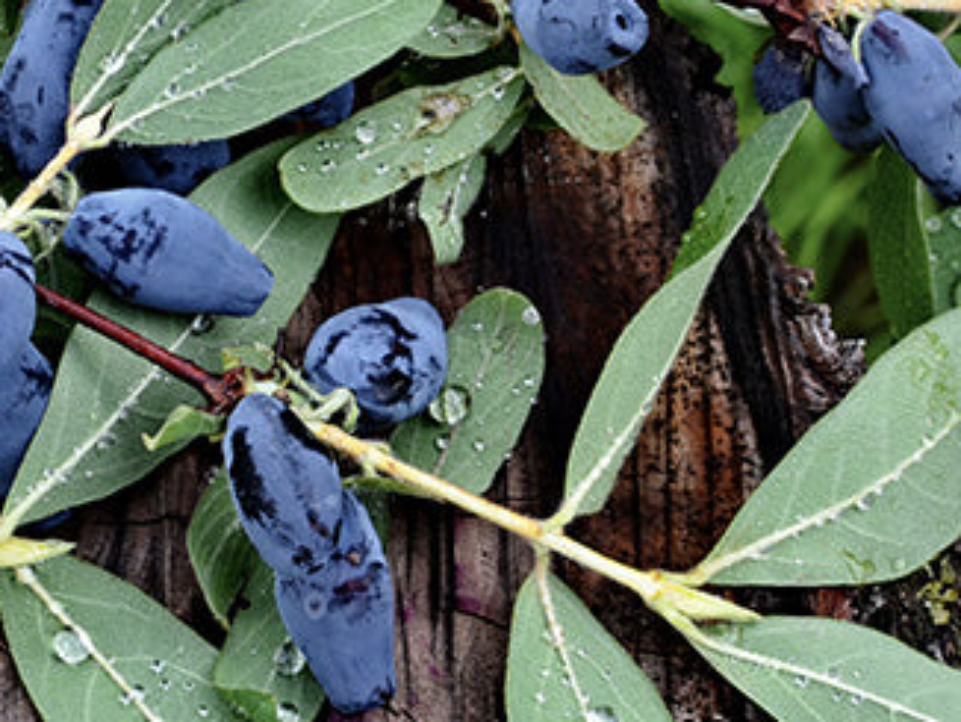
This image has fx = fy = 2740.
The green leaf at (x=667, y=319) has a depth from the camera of 23.1 cm.
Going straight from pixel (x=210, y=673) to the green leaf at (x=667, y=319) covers 4.9 cm.
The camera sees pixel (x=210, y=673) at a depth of 23.0 cm.
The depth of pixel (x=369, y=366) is 22.7 cm.
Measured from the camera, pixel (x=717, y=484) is 24.5 cm away.
